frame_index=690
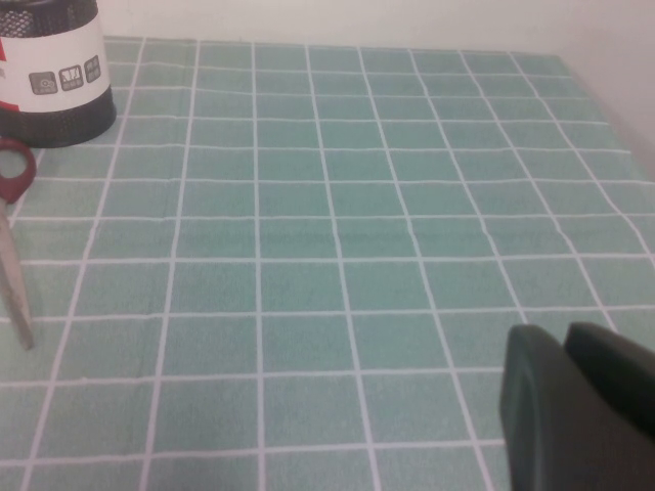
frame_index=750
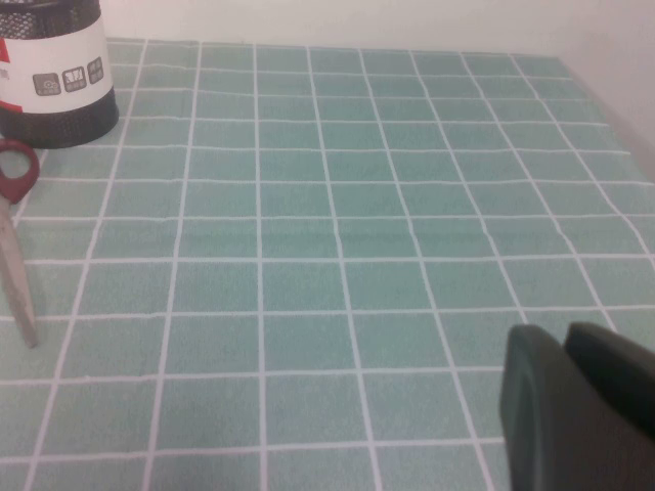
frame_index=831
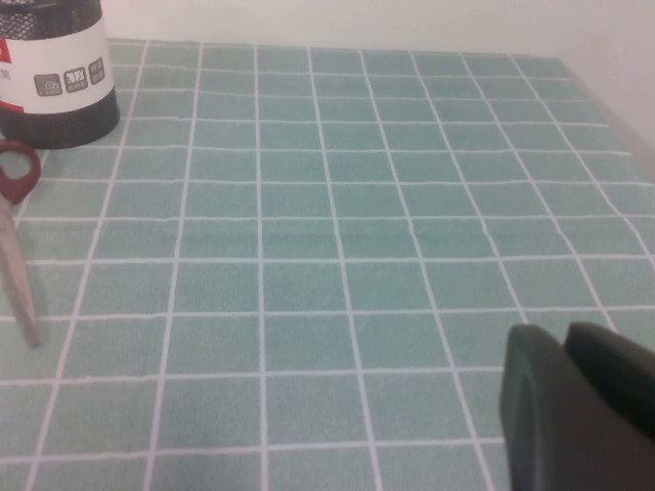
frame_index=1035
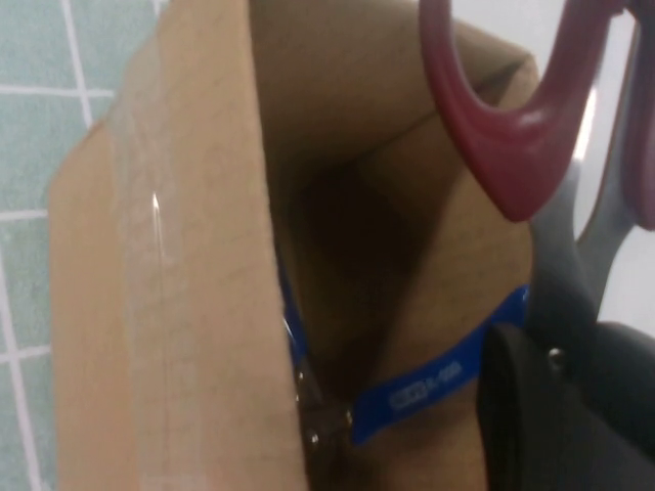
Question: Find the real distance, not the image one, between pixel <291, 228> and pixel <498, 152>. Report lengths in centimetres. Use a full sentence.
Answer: A string stretched from pixel <291, 228> to pixel <498, 152> would measure 17.6 centimetres.

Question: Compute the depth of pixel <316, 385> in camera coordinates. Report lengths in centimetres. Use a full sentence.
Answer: The camera depth at pixel <316, 385> is 26.6 centimetres.

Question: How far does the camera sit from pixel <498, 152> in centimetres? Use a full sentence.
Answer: The camera sees pixel <498, 152> at a depth of 11.6 centimetres.

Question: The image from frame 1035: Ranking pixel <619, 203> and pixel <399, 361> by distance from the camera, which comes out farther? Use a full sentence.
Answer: For pixel <619, 203> versus pixel <399, 361>, the deeper object is pixel <399, 361>.

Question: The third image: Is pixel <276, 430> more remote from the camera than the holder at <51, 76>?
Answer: No.

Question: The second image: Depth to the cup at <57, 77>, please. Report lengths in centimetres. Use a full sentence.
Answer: The distance from the camera to the cup at <57, 77> is 39.1 centimetres.

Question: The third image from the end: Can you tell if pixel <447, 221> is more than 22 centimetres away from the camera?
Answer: Yes.

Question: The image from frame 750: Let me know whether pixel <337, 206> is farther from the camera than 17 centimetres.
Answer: Yes.

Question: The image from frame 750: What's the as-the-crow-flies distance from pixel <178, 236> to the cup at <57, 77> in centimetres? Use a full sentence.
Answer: In the real scene, pixel <178, 236> and the cup at <57, 77> are separated by 13.1 centimetres, point to point.

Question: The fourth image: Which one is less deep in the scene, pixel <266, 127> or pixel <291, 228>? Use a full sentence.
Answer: Between pixel <291, 228> and pixel <266, 127>, the nearer to the camera turns out to be pixel <266, 127>.

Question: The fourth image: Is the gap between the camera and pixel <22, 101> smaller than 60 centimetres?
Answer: Yes.

